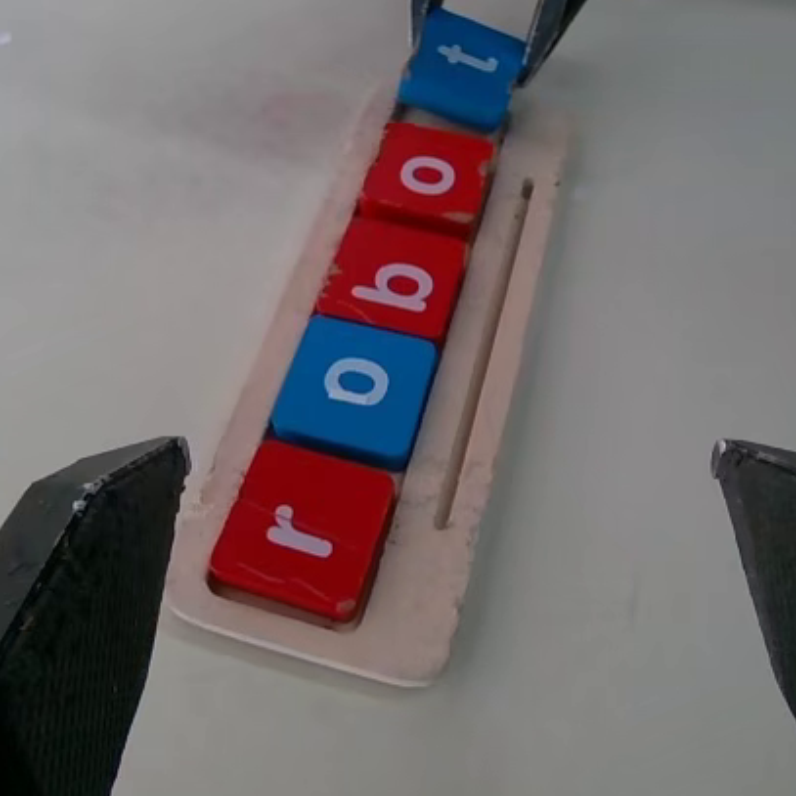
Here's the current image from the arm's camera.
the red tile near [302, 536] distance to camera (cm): 15.4
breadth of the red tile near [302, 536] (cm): 3.1
